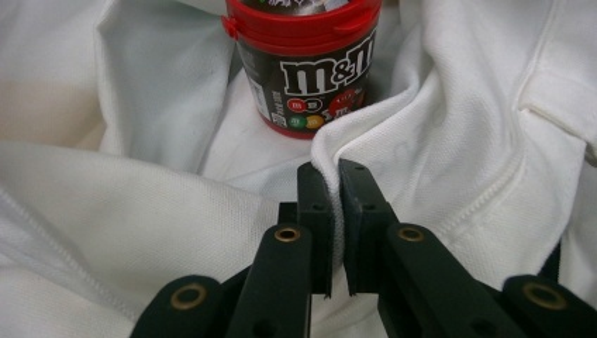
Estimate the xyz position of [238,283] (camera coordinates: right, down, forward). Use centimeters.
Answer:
(-1.3, 2.5, 6.6)

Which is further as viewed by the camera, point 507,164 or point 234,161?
point 234,161

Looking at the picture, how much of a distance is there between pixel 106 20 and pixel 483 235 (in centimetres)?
16.8

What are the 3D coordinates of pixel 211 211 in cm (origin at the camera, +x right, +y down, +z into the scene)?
(-2.6, 1.3, 9.0)

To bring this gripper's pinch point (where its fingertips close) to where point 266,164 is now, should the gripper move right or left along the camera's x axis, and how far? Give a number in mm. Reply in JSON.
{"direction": "left", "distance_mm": 26}

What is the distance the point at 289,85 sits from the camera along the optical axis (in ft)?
0.43

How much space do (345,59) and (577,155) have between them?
0.09 metres

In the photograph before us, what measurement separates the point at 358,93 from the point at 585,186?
0.319 ft

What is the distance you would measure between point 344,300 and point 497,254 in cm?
4.7

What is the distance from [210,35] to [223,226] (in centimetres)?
12.9

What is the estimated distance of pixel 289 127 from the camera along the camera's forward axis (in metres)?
0.16

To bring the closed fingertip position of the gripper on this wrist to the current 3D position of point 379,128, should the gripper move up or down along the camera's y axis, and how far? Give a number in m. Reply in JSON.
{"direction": "up", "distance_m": 0.021}

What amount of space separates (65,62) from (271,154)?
4.10 inches

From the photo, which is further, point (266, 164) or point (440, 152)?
point (266, 164)

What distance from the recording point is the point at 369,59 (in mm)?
140

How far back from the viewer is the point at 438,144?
10.2cm

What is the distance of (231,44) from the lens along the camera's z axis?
0.602 feet

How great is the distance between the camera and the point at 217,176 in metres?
0.16

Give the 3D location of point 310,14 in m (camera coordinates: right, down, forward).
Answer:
(0.004, -0.054, 0.106)

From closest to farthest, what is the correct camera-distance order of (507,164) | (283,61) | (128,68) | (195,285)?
(195,285), (507,164), (283,61), (128,68)

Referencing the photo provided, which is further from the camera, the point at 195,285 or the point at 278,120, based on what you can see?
the point at 278,120

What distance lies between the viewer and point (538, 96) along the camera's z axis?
0.12m

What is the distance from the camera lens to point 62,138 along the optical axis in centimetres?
14.0

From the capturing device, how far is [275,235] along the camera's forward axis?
7.0cm

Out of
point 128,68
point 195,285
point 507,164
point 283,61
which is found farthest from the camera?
point 128,68

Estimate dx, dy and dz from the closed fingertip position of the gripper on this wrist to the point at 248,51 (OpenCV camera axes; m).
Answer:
(-0.030, -0.056, 0.012)

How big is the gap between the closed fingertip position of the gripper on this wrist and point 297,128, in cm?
5.5
